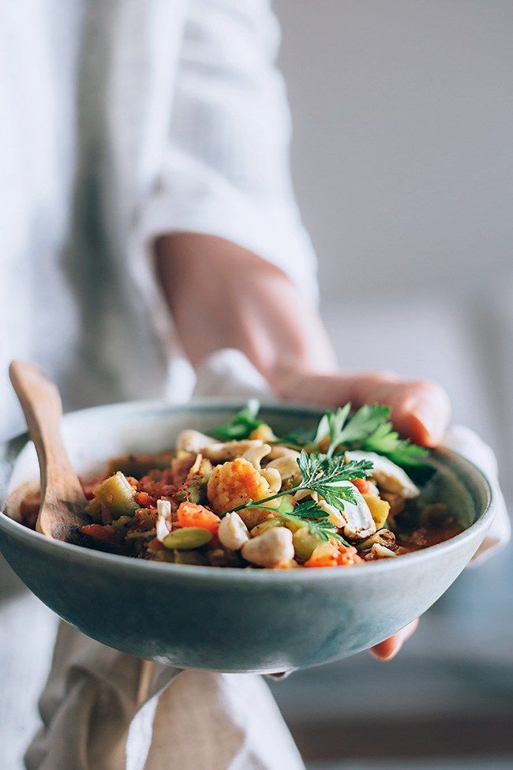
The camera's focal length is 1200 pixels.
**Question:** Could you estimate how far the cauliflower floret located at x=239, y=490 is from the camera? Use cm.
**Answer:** 47 centimeters

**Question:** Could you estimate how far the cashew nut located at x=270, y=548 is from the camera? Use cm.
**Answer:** 43 centimeters

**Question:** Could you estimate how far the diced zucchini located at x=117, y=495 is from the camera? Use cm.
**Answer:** 48 centimeters

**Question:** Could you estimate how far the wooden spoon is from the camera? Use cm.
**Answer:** 50 centimeters

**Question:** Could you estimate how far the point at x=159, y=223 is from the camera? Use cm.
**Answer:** 67 centimeters

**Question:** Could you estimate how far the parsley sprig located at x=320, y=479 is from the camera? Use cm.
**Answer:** 48 centimeters

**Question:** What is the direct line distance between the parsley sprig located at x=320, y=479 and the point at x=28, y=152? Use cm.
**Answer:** 28 centimeters

